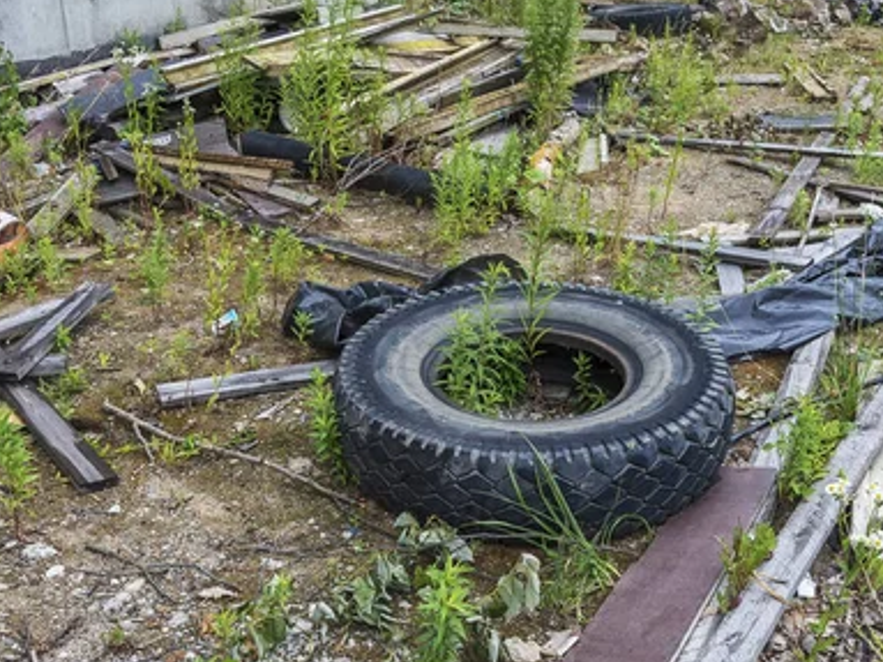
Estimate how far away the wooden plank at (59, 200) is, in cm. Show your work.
Edge pixels: (80, 175), (32, 235)
Physical span ≈ 42.9 cm
Span in the image = √((80 − 32)² + (235 − 175)²) = 77 px
Focal length ≈ 1040 px
Depth = focal length × physical span / span in the image = 1040 × 42.9 / 77 = 579.4 cm
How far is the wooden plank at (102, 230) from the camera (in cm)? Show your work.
Edge pixels: (84, 210), (126, 243)
Physical span ≈ 30.2 cm
Span in the image = √((126 − 84)² + (243 − 210)²) = 53 px
Depth = focal length × physical span / span in the image = 1040 × 30.2 / 53 = 592.6 cm
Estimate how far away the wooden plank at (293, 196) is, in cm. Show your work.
Edge pixels: (267, 190), (318, 205)
Physical span ≈ 32.5 cm
Span in the image = √((318 − 267)² + (205 − 190)²) = 53 px
Depth = focal length × physical span / span in the image = 1040 × 32.5 / 53 = 637.7 cm
